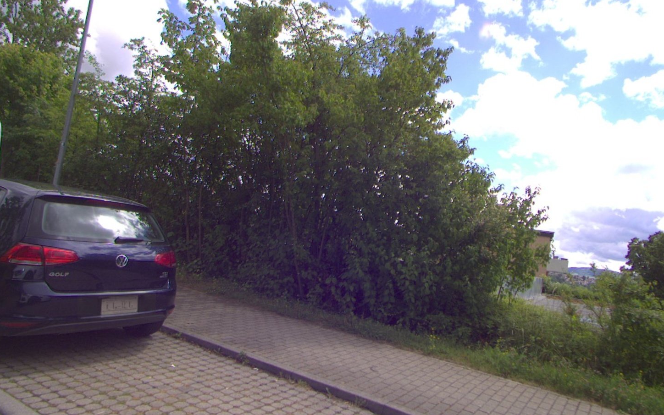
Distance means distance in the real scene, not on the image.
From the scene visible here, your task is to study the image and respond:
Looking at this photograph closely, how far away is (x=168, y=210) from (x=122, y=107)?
109 inches

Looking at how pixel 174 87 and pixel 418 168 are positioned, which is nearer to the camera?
pixel 418 168

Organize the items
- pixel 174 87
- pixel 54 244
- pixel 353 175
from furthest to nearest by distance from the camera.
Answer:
pixel 174 87 → pixel 353 175 → pixel 54 244

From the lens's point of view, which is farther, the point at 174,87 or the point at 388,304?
the point at 174,87

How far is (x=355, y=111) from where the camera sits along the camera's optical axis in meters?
6.76

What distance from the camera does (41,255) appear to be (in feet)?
12.3

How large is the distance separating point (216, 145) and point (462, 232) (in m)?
6.61

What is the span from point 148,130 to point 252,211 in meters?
3.22

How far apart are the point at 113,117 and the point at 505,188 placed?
8.56m

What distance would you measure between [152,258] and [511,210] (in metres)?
5.43

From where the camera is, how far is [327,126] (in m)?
9.57

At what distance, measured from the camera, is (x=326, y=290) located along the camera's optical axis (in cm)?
800

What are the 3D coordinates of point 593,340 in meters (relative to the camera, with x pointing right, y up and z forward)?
(3.63, -1.78, 5.96)

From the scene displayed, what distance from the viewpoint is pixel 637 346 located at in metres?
5.51

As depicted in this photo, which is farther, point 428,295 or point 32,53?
point 32,53

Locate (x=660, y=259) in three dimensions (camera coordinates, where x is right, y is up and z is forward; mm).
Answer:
(33627, -5082, 43722)

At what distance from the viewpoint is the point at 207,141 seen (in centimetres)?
1121

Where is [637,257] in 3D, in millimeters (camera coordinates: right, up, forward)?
(33346, -5283, 46838)

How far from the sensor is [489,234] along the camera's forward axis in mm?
6866

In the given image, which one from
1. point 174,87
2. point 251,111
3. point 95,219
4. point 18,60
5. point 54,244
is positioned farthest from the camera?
point 18,60

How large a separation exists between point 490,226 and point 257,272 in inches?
166

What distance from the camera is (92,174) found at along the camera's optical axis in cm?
1331

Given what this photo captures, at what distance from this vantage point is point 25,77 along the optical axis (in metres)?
14.0
